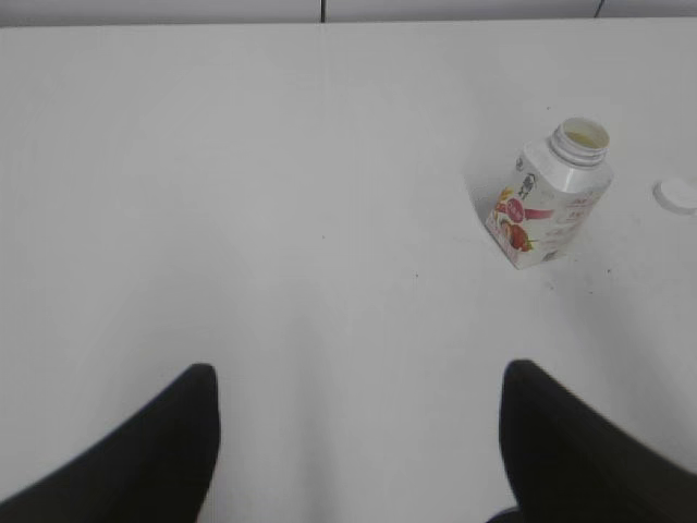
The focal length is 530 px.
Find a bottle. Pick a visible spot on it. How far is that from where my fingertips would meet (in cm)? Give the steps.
Where the fingertips would meet: pixel (361, 390), depth ≈ 12.0 cm
Bottle: pixel (562, 174), depth ≈ 34.3 cm
Forward = object depth - fingertip depth = 34.3 - 12.0 = 22.3 cm
Right of the fingertips ≈ 13.2 cm
Down from the fingertips ≈ -7.8 cm
Total distance = √(forward² + right² + down²) = √(22.3² + 13.2² + (-7.8)²) = 27.1 cm
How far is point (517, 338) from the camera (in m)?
0.39
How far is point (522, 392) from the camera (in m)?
0.10
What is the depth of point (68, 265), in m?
0.40
